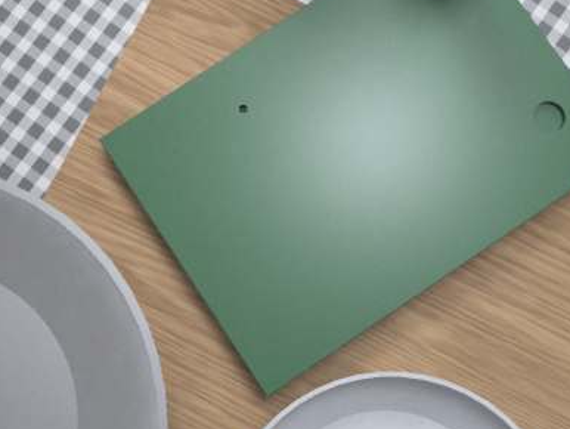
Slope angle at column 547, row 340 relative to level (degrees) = 0°
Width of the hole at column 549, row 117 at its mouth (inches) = 0.6 inches
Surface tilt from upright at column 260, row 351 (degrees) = 90°
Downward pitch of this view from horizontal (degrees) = 81°
